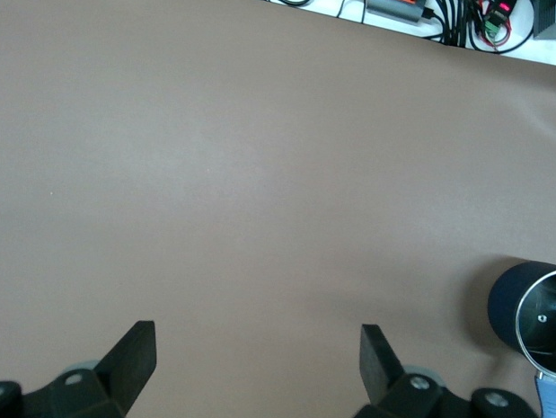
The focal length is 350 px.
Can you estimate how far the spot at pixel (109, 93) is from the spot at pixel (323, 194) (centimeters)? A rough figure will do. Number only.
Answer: 43
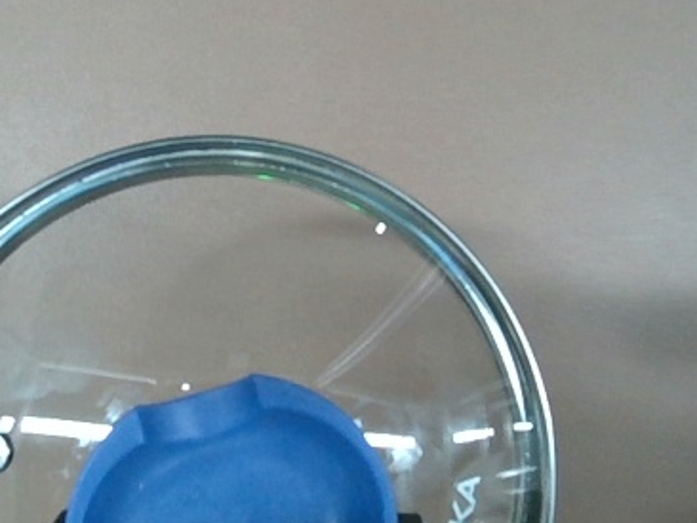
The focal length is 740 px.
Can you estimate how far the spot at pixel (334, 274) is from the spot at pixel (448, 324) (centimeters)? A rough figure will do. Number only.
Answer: 6
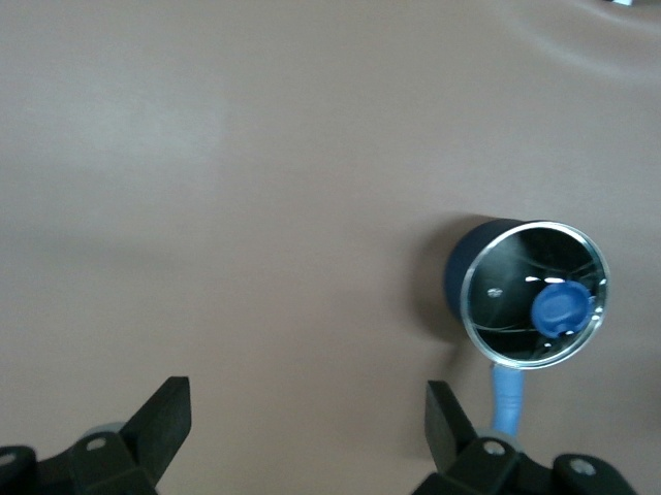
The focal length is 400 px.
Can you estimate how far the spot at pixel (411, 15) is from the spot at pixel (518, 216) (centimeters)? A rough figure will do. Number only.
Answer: 28
